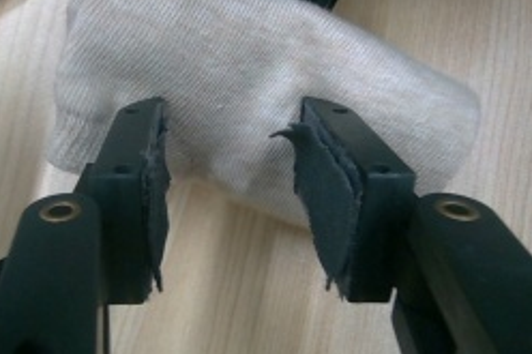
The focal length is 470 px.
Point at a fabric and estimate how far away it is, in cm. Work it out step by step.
Location: (187, 37)
Edges: (65, 52), (468, 145)
Apparent size = √((468 - 65)² + (145 - 52)²) = 414 px
True size ≈ 9.1 cm
Distance from the camera = focal length · true size / apparent size = 470 · 9.1 / 414 = 10.3 cm
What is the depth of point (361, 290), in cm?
8.0
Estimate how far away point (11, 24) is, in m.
0.159
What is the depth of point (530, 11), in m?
0.145
